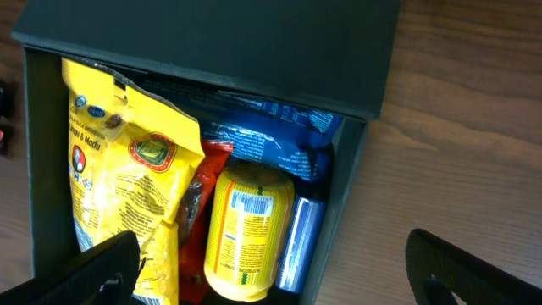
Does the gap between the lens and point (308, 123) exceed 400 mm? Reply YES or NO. NO.
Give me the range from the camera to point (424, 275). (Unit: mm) 82 mm.
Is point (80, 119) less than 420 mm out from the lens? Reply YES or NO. YES.
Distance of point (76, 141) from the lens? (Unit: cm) 17.8 cm.
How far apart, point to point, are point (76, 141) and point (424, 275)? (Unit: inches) 8.0 in.
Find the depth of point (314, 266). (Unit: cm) 17.7 cm.
